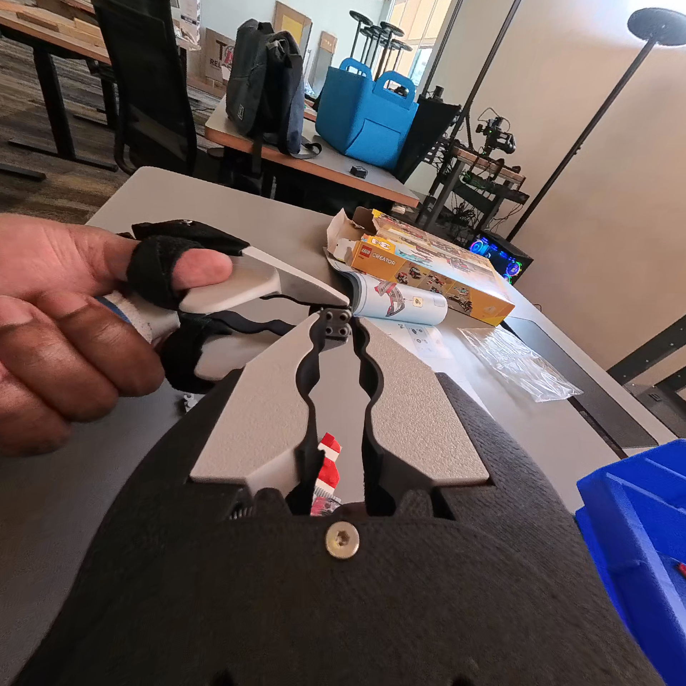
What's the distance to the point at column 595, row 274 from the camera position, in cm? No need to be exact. About 229 centimeters from the camera.
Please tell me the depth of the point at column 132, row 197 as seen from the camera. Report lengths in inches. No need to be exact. That's 15 inches.
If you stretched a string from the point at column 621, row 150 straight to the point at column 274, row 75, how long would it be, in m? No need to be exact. That's roughly 2.83 meters.
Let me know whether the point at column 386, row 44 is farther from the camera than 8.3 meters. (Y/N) N
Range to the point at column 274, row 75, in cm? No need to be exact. Its depth is about 78 centimeters.
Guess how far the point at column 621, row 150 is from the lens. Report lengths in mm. Estimated at 2206 millimeters.
